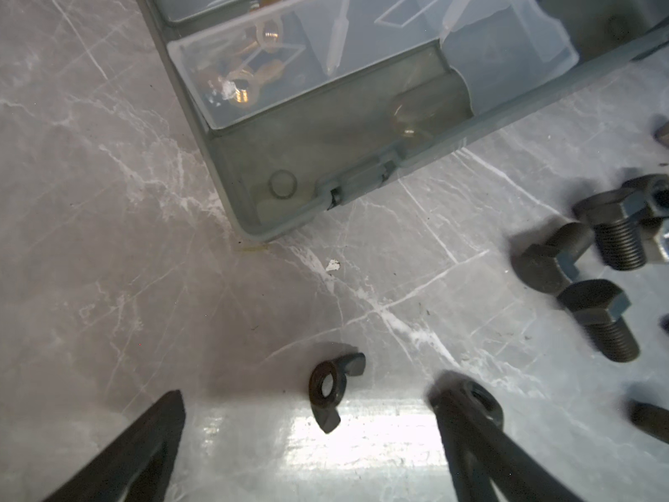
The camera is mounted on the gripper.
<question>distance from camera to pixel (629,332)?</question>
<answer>0.160 m</answer>
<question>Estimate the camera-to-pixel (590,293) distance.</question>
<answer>0.159 m</answer>
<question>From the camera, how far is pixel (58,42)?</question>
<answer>0.141 m</answer>
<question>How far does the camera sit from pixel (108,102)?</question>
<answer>0.142 m</answer>
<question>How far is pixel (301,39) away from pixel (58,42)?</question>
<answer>0.142 m</answer>
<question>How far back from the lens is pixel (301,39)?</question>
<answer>0.118 m</answer>
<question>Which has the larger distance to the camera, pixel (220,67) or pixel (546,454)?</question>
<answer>pixel (546,454)</answer>
